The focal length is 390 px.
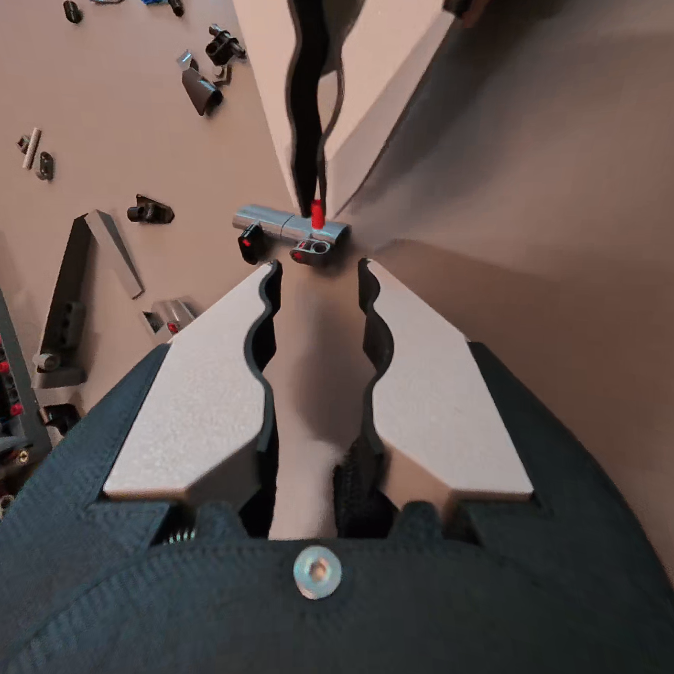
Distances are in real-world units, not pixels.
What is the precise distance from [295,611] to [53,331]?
7.43 inches

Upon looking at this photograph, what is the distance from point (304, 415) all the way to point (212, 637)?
11.5 centimetres

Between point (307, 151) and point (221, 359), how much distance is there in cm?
7.1

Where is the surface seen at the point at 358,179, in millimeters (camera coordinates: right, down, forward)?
(6, -49, 115)

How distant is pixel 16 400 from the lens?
0.631ft

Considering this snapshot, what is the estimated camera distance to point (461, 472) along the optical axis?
2.68 inches

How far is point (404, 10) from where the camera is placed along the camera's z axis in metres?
0.08

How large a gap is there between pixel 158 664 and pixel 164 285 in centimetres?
16.3

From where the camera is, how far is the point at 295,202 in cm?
12.7

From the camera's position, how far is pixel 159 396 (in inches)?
3.10

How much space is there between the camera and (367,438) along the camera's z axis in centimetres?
7.5

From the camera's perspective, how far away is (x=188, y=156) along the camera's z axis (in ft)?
0.58

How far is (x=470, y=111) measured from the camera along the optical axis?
0.15m

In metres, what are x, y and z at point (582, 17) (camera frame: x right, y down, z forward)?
(0.090, -0.118, 0.136)

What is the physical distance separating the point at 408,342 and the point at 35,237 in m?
0.22

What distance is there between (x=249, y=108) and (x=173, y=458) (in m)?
0.17

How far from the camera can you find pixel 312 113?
0.369ft

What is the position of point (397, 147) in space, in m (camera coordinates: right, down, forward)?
(0.024, -0.078, 0.153)
